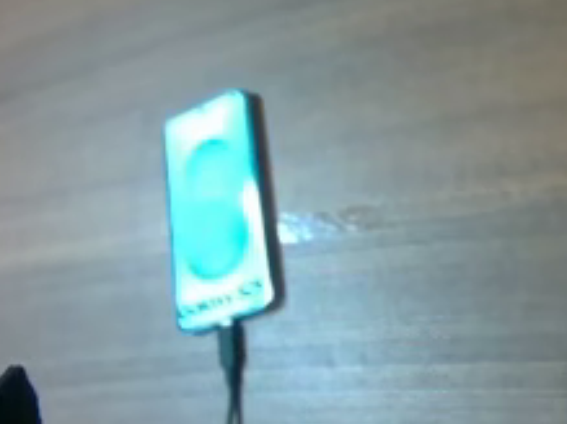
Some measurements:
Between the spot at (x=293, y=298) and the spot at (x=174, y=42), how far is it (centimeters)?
22.0 cm
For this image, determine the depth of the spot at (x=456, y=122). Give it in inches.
18.5 in
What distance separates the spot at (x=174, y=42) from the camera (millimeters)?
614 mm
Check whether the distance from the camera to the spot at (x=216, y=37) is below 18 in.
no
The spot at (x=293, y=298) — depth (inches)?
19.8 in
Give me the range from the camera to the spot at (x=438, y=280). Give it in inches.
17.8 in
